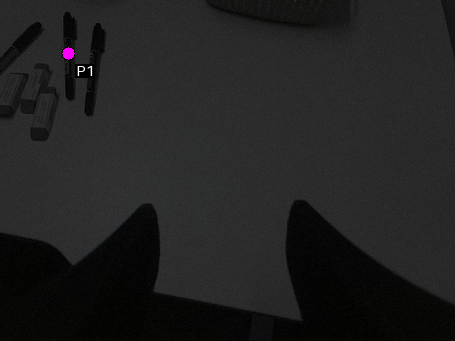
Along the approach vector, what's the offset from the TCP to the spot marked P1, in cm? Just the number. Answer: 33.8
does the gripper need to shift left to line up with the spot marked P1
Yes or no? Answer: yes
